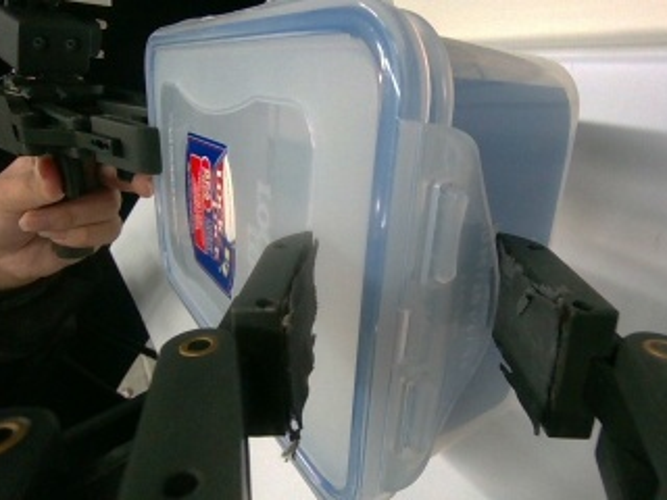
What's the 3D distance the container at column 282, row 115 to the spot at pixel column 551, row 44? Use a full sentence. Between the container at column 282, row 115 and the spot at pixel column 551, row 44, the distance is 6.1 inches.
How far is the container at column 282, row 115 from where the picture was taken? Use a full sentence. The container at column 282, row 115 lies at roughly 4.5 inches from the camera.
Along the viewing direction, how far away is the spot at pixel column 272, row 259? Use a full sentence. Looking through the camera, the spot at pixel column 272, row 259 is about 3.4 inches away.
How far from the spot at pixel column 322, row 165 is the spot at pixel column 426, row 373? Use a full sentence. The 3D distance between the spot at pixel column 426, row 373 and the spot at pixel column 322, row 165 comes to 1.9 inches.
Depth of the spot at pixel column 551, row 44 from the viewer? Use a full sentence. Seen from the camera, the spot at pixel column 551, row 44 lies at a depth of 7.9 inches.
From where this photo was taken, how far away is the spot at pixel column 322, row 165? Use a full sentence. The spot at pixel column 322, row 165 has a depth from the camera of 3.8 inches.
Depth of the spot at pixel column 526, row 290 from the viewer? Use a full sentence. In camera coordinates, the spot at pixel column 526, row 290 has a depth of 3.2 inches.
What's the range from the camera to the spot at pixel column 192, row 340? Use a full sentence. The camera sees the spot at pixel column 192, row 340 at a depth of 2.7 inches.
